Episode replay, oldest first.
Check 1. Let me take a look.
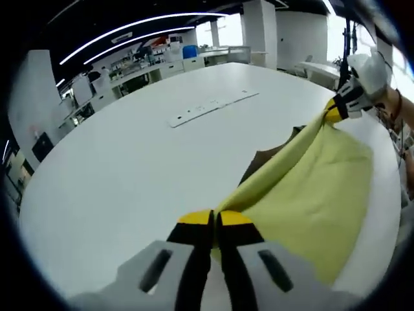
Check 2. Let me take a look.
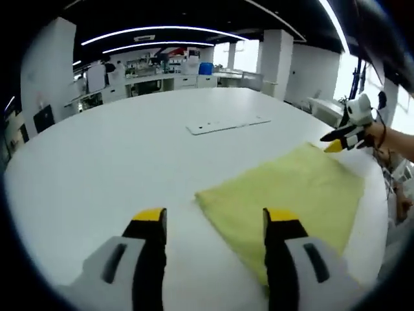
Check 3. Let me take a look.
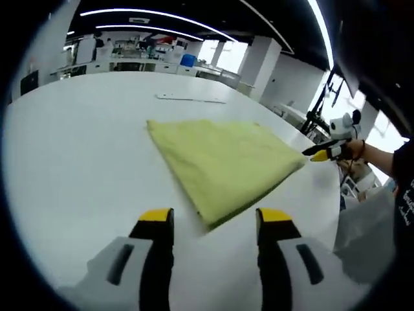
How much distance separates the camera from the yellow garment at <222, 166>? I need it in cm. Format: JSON {"value_cm": 21.7}
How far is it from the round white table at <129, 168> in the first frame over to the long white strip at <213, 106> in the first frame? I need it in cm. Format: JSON {"value_cm": 24.9}
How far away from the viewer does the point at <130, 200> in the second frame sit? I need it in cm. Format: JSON {"value_cm": 16.7}
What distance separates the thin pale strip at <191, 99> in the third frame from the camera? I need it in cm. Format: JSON {"value_cm": 45.8}
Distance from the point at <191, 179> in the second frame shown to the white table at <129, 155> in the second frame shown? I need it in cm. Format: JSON {"value_cm": 14.9}
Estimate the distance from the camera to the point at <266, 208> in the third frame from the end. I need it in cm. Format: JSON {"value_cm": 13.3}
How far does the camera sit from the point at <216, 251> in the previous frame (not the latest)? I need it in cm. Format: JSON {"value_cm": 12.7}
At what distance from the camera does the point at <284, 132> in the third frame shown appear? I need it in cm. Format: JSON {"value_cm": 53.8}
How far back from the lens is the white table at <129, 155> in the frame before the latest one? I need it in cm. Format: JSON {"value_cm": 25.0}
